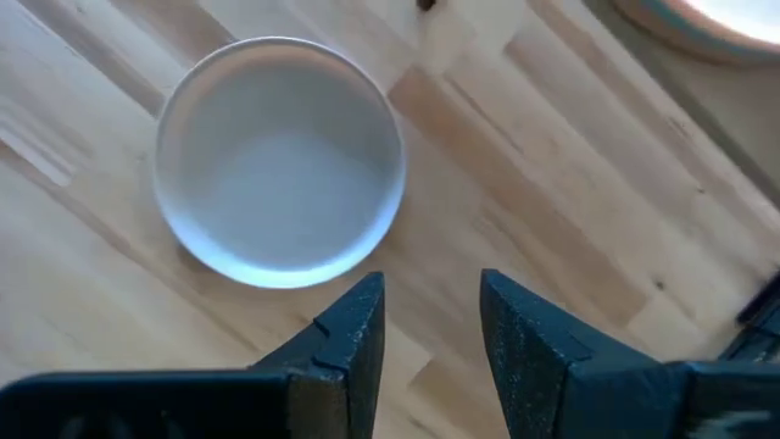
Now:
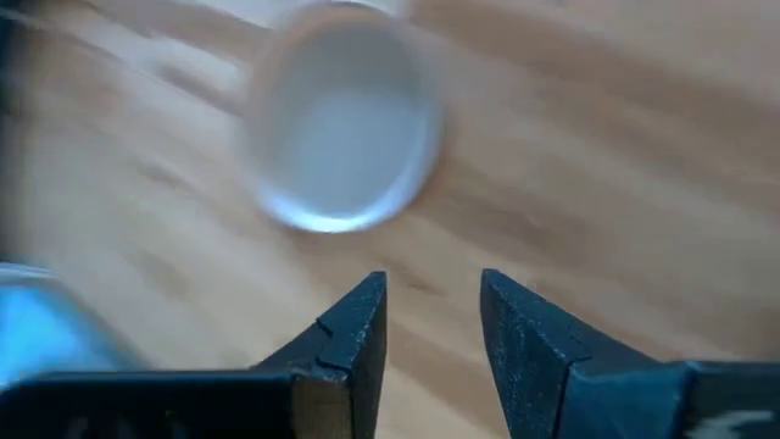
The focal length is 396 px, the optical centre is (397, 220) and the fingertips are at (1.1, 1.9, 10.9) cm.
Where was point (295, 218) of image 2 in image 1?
[215, 259]
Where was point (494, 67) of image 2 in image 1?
[453, 170]
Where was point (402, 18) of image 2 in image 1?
[383, 92]
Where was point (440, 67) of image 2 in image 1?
[406, 151]
